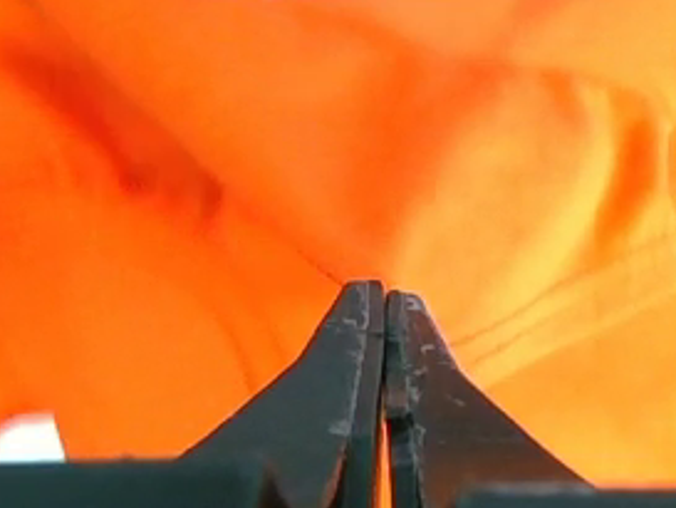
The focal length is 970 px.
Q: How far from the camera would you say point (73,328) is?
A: 10.8 inches
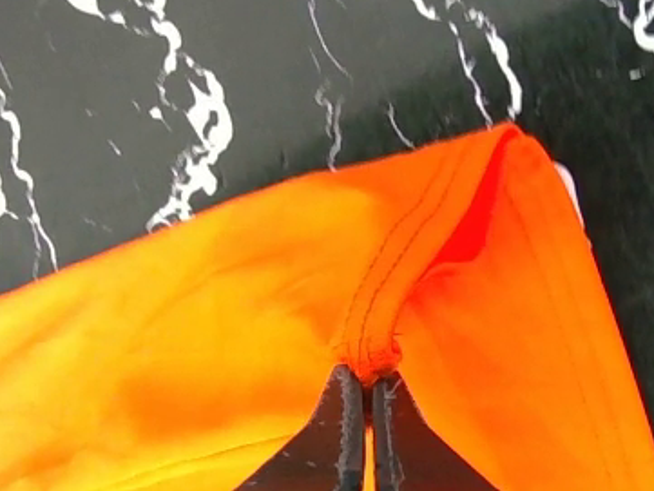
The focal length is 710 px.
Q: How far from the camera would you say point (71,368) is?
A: 10.2 inches
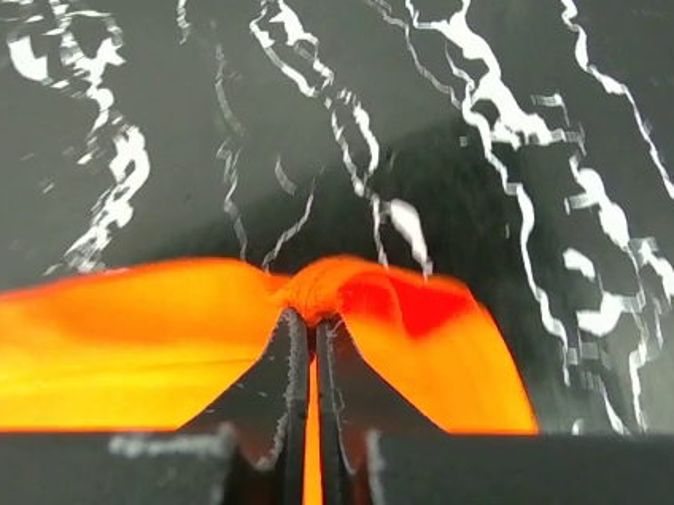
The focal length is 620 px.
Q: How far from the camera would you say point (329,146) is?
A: 10.0 inches
